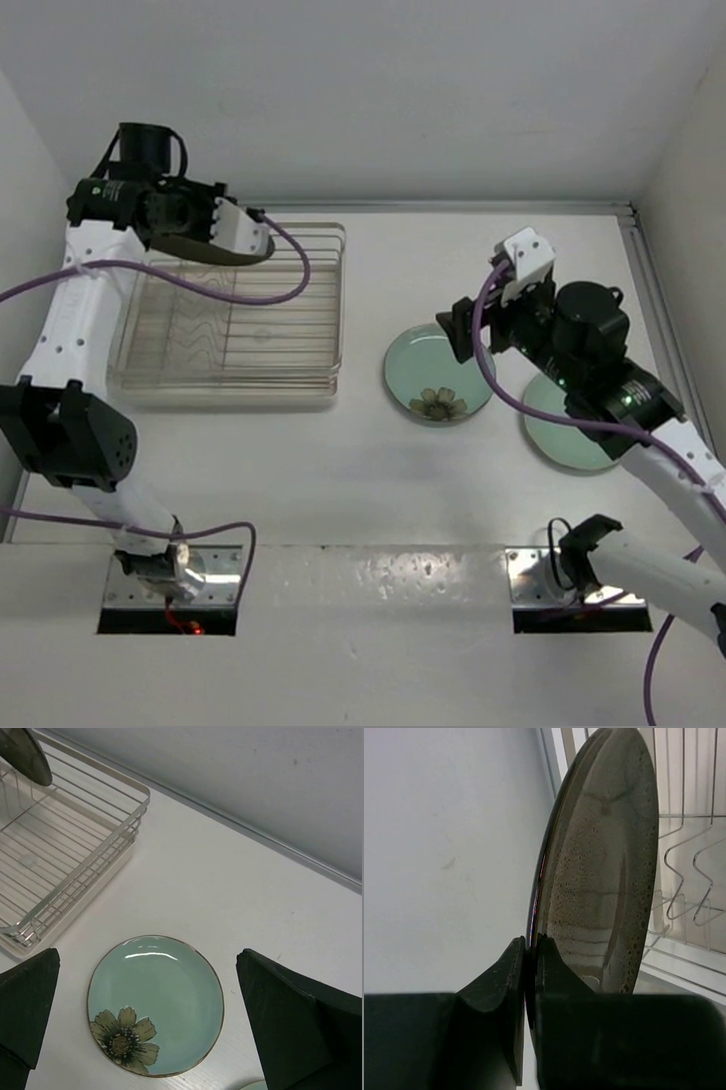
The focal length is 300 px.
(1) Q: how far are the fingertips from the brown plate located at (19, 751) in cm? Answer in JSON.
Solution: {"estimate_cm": 37.2}
